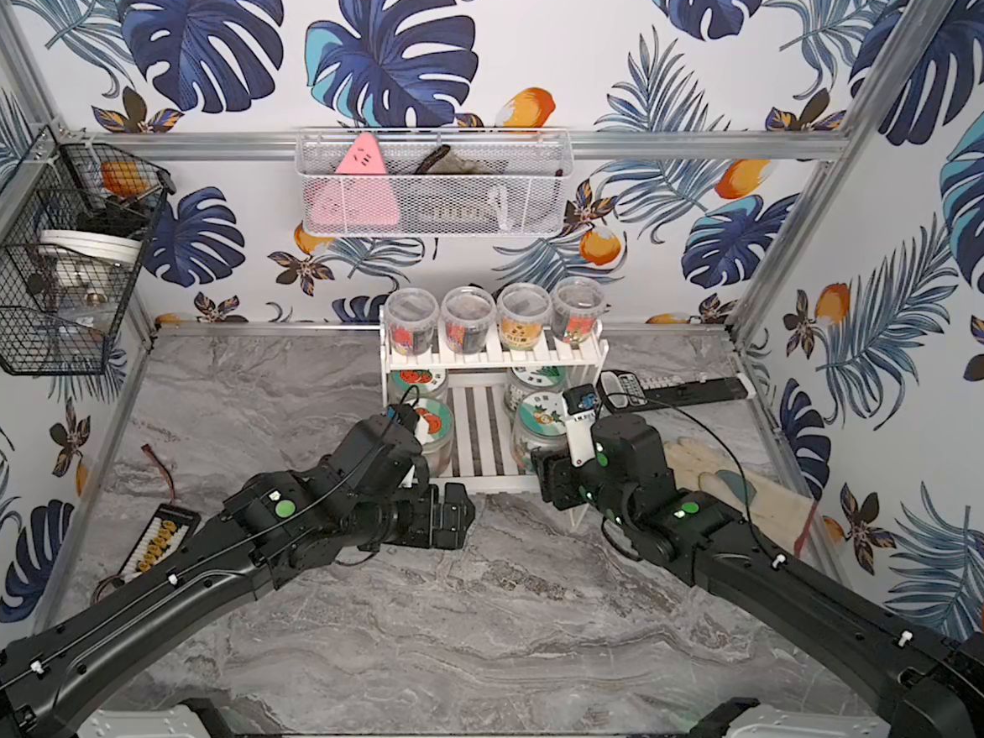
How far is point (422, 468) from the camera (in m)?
0.552
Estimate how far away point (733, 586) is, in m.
0.549
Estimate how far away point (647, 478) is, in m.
0.629
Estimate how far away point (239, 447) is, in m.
1.066
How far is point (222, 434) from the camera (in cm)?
109.0
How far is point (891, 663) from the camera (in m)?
0.440
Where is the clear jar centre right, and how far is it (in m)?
(579, 304), 0.798 m
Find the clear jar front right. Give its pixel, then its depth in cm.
(525, 310), 79.5 cm
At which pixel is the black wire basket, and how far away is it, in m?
(64, 275), 0.926 m
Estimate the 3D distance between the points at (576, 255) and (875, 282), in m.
0.453
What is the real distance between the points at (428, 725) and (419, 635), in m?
0.114
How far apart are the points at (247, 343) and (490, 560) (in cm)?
62.8
